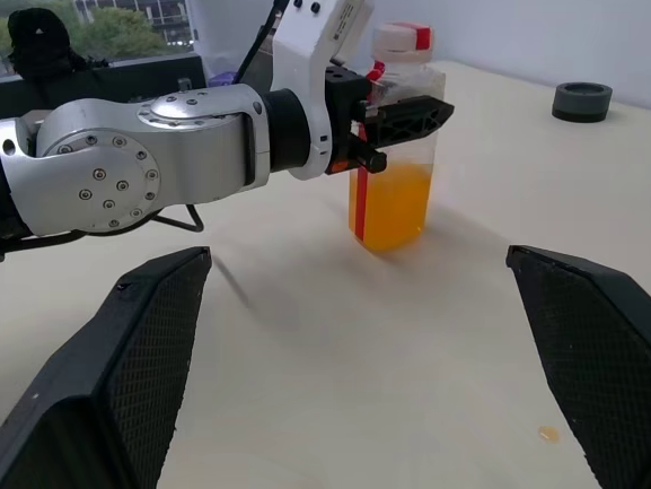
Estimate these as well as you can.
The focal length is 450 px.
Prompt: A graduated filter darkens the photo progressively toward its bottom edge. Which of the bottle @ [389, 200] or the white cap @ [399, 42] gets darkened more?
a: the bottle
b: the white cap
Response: a

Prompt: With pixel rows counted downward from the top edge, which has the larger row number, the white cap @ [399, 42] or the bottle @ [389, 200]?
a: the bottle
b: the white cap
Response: a

